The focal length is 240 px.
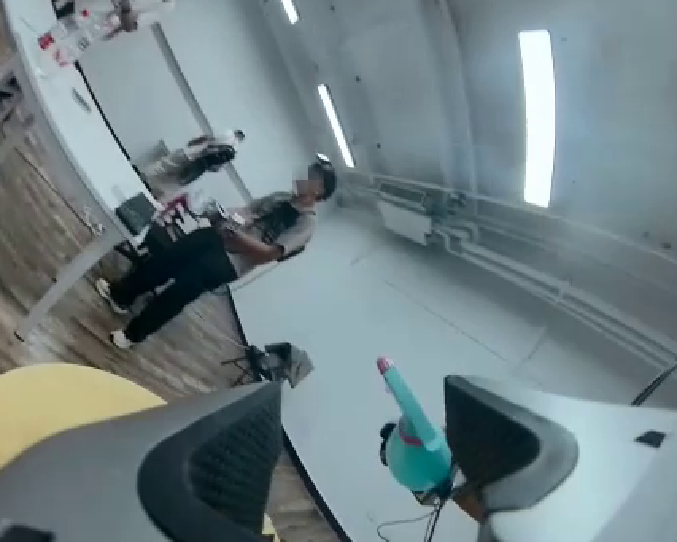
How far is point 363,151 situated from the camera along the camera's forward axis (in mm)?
4981

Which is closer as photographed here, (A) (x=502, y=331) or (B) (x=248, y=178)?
(A) (x=502, y=331)

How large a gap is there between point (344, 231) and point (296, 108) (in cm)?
334.2

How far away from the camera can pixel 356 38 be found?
320.5 centimetres

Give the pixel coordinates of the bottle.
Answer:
[413, 447]

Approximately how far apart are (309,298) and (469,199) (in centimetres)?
357.3

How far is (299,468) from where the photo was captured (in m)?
2.65

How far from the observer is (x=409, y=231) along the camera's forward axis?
446.3 cm

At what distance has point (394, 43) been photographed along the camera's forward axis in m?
2.77

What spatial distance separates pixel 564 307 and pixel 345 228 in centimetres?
508.4

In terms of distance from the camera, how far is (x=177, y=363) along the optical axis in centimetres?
234.1

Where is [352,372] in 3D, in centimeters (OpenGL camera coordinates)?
(17.8, -150.2, -338.3)

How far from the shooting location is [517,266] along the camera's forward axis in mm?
2533

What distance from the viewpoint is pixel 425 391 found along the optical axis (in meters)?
2.78

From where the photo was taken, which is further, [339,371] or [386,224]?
[386,224]

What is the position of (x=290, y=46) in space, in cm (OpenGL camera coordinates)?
(-124.4, 502.2, -417.9)

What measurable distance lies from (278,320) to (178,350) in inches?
91.56

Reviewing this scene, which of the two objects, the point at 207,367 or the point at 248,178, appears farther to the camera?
the point at 248,178
